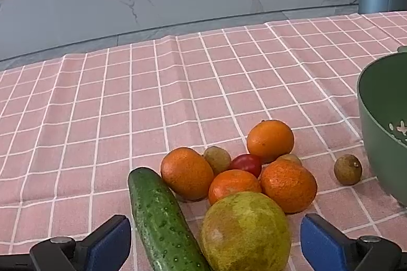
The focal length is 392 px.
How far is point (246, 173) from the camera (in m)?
0.314
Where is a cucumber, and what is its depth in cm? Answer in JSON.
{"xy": [171, 240], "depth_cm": 26.5}
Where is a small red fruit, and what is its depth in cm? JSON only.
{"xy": [247, 164], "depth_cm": 34.1}
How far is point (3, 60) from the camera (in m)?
1.676
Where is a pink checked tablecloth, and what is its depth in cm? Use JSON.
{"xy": [4, 157], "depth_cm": 41.5}
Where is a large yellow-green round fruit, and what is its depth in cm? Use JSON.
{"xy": [246, 240], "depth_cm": 23.5}
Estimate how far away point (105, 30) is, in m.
1.711
